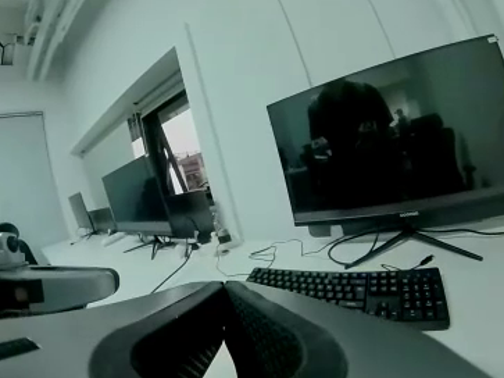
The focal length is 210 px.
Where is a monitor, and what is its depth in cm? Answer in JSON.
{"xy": [136, 204], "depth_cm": 102.6}
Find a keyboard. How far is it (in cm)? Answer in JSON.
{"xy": [383, 288], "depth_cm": 31.6}
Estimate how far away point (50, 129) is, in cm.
220.2
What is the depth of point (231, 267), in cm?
67.6
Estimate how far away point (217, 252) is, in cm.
83.4
